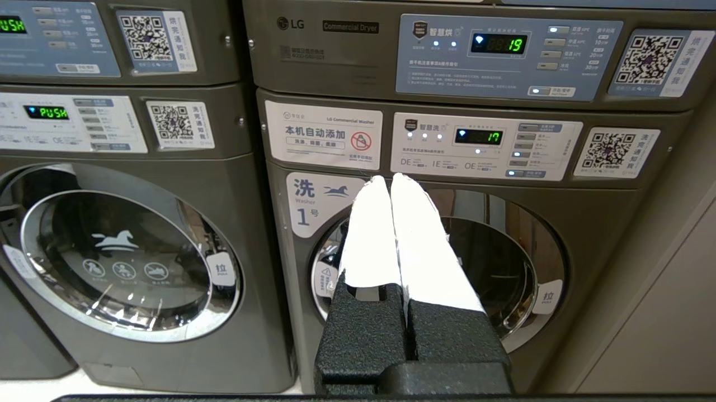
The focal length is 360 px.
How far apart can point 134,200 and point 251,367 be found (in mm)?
598

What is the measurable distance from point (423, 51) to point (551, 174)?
0.291m

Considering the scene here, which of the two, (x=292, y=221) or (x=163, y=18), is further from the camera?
(x=292, y=221)

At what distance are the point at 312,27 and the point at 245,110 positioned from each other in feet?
0.683

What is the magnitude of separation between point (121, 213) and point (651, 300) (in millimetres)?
1124

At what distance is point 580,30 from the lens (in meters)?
0.457

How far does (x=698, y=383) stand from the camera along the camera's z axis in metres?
0.878

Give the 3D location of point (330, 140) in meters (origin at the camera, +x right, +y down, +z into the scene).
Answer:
(-0.044, -0.096, 0.589)

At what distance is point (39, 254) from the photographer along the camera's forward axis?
2.682 feet

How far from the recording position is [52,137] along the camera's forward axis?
0.630 meters

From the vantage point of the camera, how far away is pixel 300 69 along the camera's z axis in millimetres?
530

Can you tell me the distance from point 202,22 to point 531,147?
52.1 cm

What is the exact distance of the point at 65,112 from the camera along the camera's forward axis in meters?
0.601

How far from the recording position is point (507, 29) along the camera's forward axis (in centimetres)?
46.1

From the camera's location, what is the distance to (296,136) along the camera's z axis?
0.596 m

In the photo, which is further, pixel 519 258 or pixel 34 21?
pixel 519 258

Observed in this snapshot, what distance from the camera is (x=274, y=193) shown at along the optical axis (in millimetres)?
692

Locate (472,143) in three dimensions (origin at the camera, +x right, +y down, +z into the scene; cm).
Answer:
(17.5, -8.6, 55.9)

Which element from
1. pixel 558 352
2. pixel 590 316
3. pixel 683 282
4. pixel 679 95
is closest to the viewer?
pixel 679 95

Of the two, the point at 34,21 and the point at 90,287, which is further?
the point at 90,287

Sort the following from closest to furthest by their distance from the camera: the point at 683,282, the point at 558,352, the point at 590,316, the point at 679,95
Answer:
the point at 679,95 → the point at 683,282 → the point at 590,316 → the point at 558,352

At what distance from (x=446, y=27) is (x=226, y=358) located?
99.2 centimetres

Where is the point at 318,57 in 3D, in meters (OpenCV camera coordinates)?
(-0.056, -0.201, 0.515)
